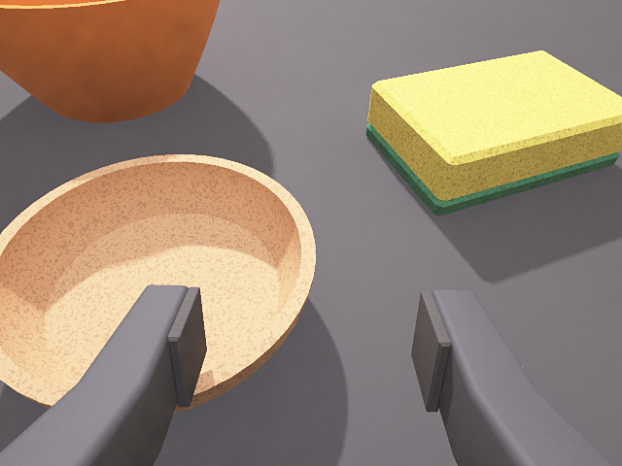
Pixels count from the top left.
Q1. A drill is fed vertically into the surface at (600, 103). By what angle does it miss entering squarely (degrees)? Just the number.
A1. 0

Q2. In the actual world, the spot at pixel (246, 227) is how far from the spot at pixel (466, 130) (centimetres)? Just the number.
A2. 8.1

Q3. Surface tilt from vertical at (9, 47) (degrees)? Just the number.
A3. 20

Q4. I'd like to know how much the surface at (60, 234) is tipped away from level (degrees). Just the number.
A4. 67

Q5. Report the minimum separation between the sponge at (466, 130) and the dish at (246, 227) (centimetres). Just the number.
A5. 5.1

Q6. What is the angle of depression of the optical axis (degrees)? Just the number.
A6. 46

